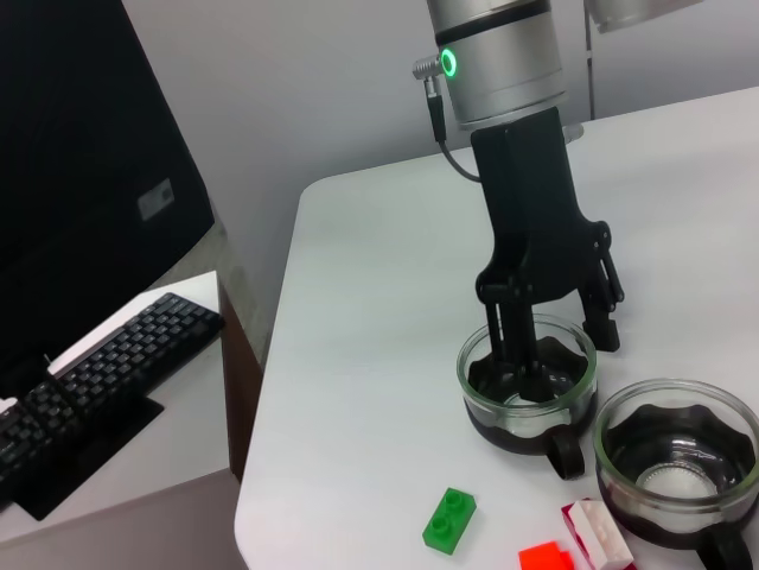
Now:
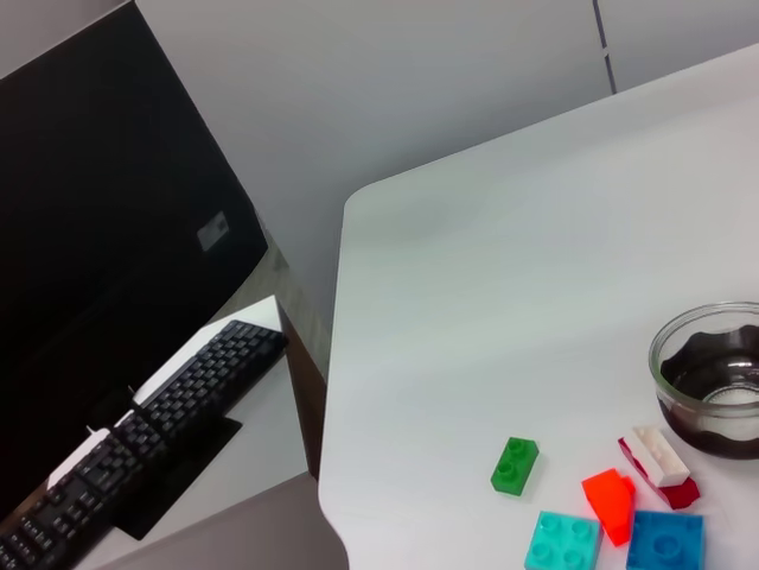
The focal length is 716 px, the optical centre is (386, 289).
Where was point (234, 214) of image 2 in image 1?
[180, 183]
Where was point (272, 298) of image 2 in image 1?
[213, 274]
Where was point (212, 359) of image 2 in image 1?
[141, 332]
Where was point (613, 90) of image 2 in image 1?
[592, 115]
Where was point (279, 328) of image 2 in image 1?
[216, 308]
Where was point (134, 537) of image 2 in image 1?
[34, 517]
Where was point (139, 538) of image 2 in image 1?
[39, 518]
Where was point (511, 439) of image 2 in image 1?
[449, 491]
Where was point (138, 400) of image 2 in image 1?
[53, 370]
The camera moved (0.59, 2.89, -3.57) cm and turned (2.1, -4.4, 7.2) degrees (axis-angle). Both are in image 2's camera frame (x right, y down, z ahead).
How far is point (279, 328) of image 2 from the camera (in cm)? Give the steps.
In image 1: (216, 308)
Lens distortion: small
Corrected for the turn = (216, 308) rotated by (-2.1, 4.4, -7.2) degrees = (278, 351)
Parallax in y = 351 - 328 = 23 px
Pixels from centre = 351 - 289 = 62 px
Depth = (focal length · move down - pixels from centre · move ahead) / parallax = (716 · 2.89 - 62 · (-3.57)) / 23 = (2069.24 - (-221.34)) / 23 = 2290.58 / 23 = 99.6 cm
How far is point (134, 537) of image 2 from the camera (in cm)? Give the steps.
In image 1: (34, 517)
Lens distortion: small
Corrected for the turn = (34, 517) rotated by (-2.1, 4.4, -7.2) degrees = (128, 577)
Parallax in y = 577 - 537 = 40 px
Pixels from centre = 577 - 289 = 288 px
Depth = (focal length · move down - pixels from centre · move ahead) / parallax = (716 · 2.89 - 288 · (-3.57)) / 40 = (2069.24 - (-1028.16)) / 40 = 3097.4 / 40 = 77.4 cm
